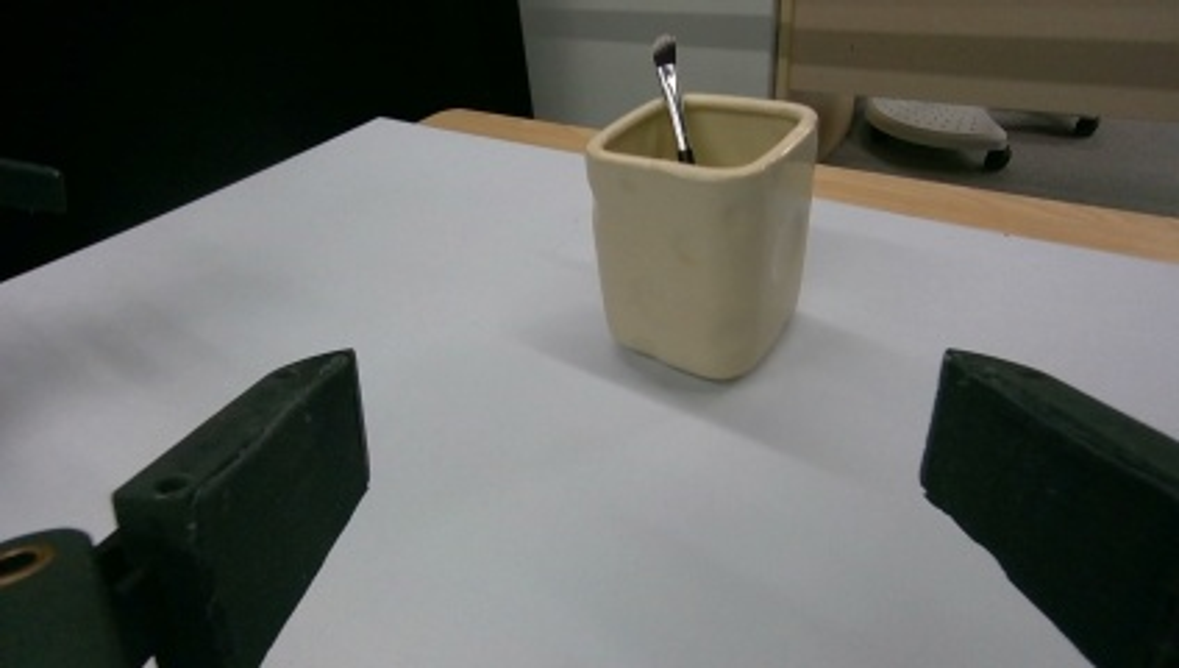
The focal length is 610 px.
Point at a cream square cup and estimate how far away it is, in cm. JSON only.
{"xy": [704, 235], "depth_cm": 23.0}
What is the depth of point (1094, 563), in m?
0.068
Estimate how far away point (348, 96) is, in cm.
126.2
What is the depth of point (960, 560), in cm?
20.6
